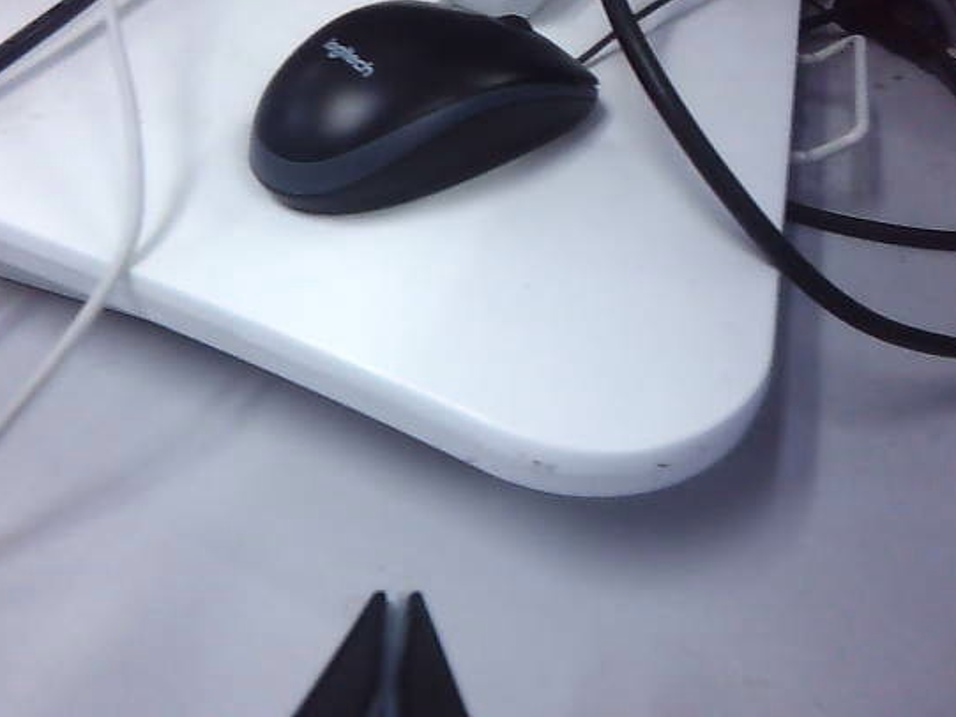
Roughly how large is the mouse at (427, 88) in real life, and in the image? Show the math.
Real span ~ 9.5 cm
Edge pixels: (250, 157), (550, 41)
Apparent span = sqrt((550 - 250)**2 + (157 - 41)**2) = 322 px
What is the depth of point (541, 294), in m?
0.20
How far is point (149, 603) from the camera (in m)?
0.19
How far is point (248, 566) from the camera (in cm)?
19.5
